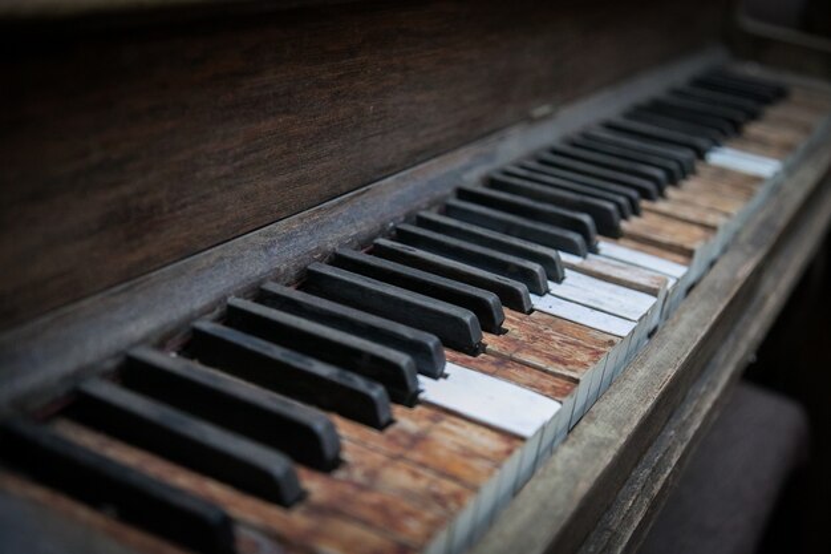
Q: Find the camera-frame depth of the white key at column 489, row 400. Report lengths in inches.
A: 20.1 in
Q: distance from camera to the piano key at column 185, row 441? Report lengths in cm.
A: 45.4 cm
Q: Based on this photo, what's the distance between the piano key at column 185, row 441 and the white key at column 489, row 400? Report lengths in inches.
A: 4.5 in
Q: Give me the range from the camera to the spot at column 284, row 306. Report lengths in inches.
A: 21.5 in
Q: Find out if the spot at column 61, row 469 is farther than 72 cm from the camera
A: no
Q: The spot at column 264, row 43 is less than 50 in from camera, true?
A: yes
